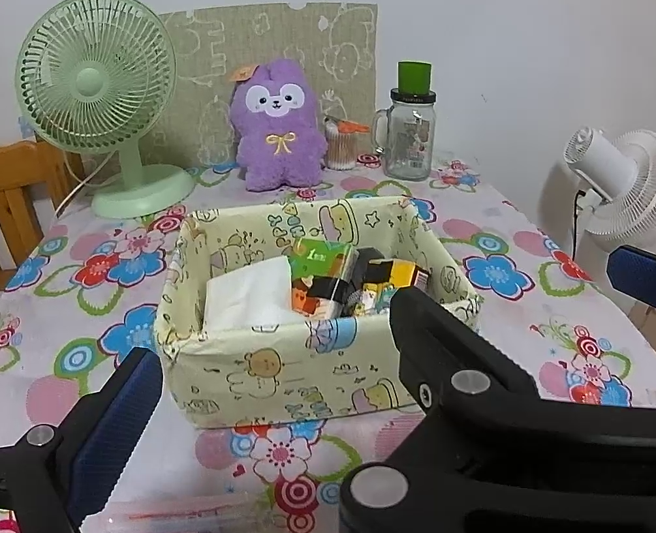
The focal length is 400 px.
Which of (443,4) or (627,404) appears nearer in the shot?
(627,404)

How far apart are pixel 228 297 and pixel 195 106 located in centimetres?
48.5

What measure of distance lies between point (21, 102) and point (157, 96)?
0.189 meters

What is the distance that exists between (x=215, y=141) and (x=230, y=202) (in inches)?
7.05

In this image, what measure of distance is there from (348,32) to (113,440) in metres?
0.696

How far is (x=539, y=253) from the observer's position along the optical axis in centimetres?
45.3

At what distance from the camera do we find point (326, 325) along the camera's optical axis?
217 millimetres

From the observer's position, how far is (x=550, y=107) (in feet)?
2.449

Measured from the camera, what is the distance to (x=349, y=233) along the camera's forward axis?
0.355 metres

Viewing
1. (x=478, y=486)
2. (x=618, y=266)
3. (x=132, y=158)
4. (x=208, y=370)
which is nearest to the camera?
(x=478, y=486)

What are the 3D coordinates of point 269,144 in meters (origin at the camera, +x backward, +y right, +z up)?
(-0.566, -0.085, 0.178)

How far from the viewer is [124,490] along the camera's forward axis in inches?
8.49

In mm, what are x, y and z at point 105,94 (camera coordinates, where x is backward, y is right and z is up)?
(-394, -265, 202)

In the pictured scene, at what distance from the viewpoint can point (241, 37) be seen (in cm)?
58.2

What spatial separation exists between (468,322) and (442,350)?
0.537 ft

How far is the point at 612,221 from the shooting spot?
67.7 centimetres

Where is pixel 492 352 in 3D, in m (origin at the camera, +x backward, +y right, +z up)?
(-0.076, 0.034, -0.018)

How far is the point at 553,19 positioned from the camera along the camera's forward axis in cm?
63.1

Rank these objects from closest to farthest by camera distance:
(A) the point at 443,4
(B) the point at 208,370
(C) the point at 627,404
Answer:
(B) the point at 208,370 < (C) the point at 627,404 < (A) the point at 443,4

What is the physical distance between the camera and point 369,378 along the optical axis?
24.9 cm

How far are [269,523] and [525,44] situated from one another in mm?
874

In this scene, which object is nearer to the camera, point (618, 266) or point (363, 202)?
point (618, 266)

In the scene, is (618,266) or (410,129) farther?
(410,129)
